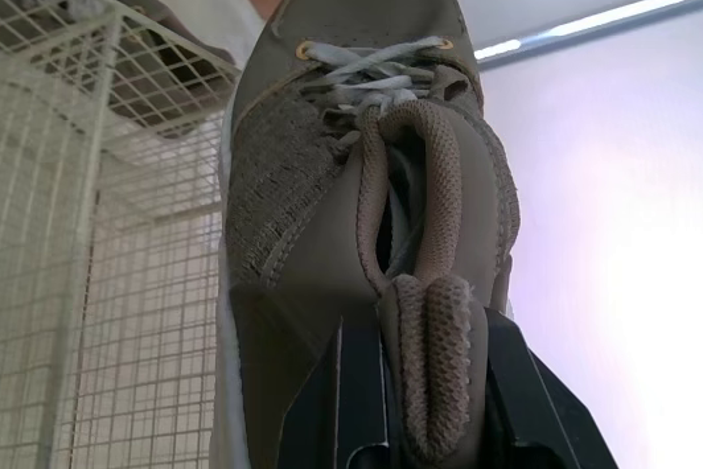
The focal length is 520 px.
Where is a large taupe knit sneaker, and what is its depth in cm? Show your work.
Location: (366, 179)
Opposite edges: (222, 279), (506, 291)
Span in pixels = √((506 - 222)² + (291 - 279)²) = 284 px
Physical span ≈ 6.1 cm
Distance from the camera = focal length · physical span / span in pixels = 520 · 6.1 / 284 = 11.2 cm
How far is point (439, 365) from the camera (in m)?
0.067
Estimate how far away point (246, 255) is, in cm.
11.4
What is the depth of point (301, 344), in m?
0.098
